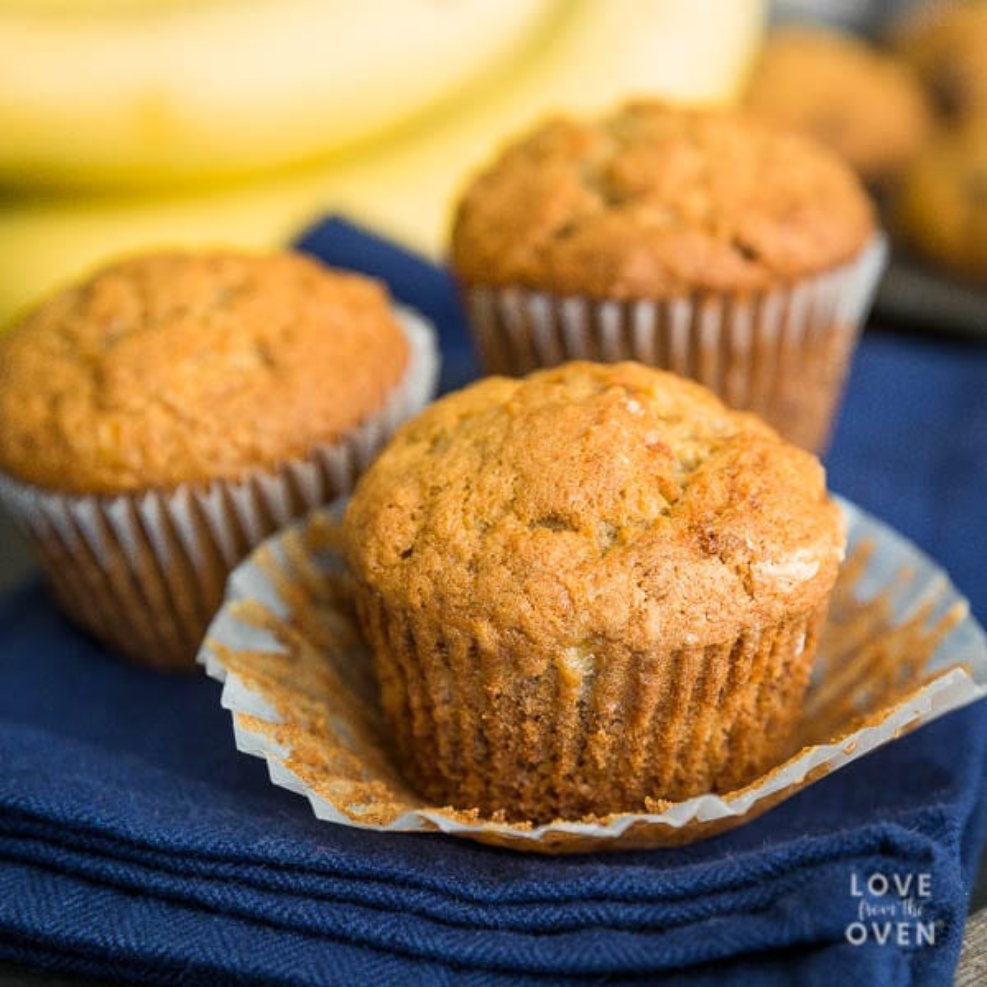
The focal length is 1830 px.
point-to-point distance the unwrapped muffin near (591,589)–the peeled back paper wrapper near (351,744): 47 mm.
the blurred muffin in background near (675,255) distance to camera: 301 mm.
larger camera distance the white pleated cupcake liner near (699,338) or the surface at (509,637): The white pleated cupcake liner near (699,338).
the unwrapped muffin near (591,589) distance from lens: 234 mm.
